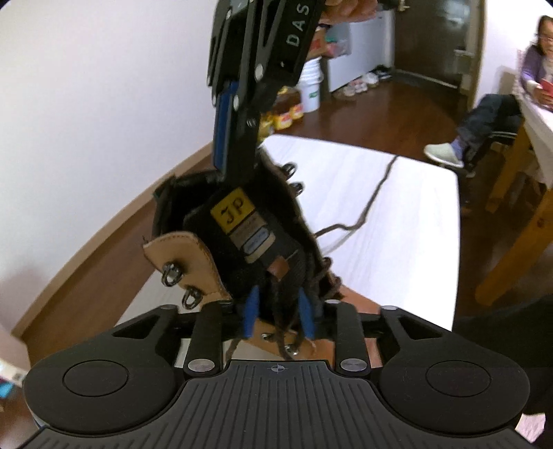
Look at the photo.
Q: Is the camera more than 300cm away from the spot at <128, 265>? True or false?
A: false
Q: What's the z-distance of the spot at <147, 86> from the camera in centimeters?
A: 111.4cm
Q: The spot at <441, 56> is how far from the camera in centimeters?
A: 210.3cm
